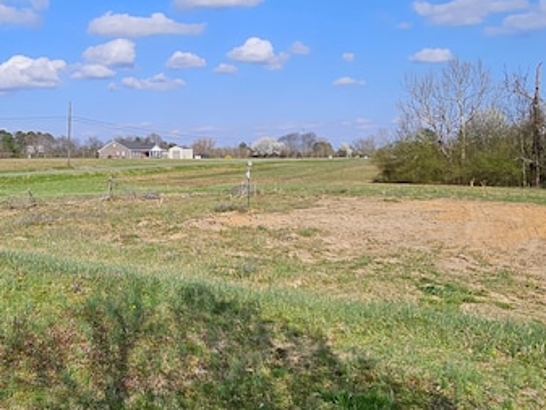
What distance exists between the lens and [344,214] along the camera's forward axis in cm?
1984

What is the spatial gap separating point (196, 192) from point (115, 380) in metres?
24.5

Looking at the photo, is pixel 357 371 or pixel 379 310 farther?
pixel 379 310

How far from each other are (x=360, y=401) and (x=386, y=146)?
3934 centimetres

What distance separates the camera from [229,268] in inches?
453

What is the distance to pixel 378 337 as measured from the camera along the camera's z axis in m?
6.24

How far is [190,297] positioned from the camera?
6782 mm

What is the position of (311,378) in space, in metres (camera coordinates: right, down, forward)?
(0.31, 1.49, 4.86)

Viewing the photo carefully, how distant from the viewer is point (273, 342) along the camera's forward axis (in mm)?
5644

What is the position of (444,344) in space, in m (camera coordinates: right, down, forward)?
(1.83, 1.52, 6.42)

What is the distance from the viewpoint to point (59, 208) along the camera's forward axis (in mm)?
20707

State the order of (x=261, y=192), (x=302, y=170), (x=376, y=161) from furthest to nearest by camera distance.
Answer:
1. (x=302, y=170)
2. (x=376, y=161)
3. (x=261, y=192)

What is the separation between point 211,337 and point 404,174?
37.1 metres

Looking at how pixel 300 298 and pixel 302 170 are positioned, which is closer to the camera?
pixel 300 298

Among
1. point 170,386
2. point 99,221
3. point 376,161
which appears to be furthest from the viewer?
point 376,161

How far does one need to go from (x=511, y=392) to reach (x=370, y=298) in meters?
4.63

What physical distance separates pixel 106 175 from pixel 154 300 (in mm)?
43965

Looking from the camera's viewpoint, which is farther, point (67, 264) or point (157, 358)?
point (67, 264)

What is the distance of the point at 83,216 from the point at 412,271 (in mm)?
11456

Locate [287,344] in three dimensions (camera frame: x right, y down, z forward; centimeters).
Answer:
(12, 140, 563)

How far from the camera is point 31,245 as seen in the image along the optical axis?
42.8ft

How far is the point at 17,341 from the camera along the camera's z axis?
15.6ft

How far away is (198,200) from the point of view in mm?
24059
